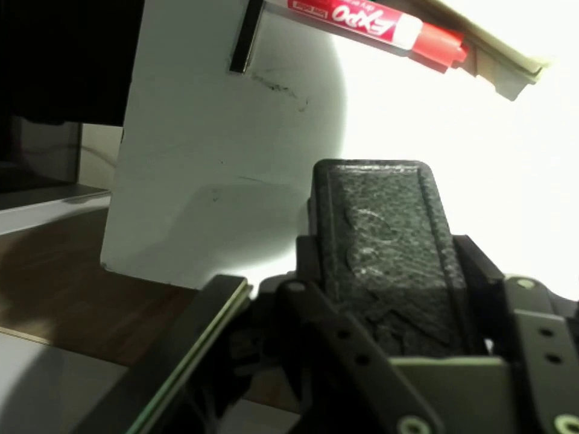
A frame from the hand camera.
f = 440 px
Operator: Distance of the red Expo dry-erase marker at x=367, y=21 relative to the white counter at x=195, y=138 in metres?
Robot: 0.119 m
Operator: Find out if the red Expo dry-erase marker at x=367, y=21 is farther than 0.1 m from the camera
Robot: Yes
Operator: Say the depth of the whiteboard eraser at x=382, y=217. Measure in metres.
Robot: 0.160 m
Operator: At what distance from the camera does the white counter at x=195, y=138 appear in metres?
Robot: 0.271 m
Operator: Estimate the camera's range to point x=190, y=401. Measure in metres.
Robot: 0.085 m
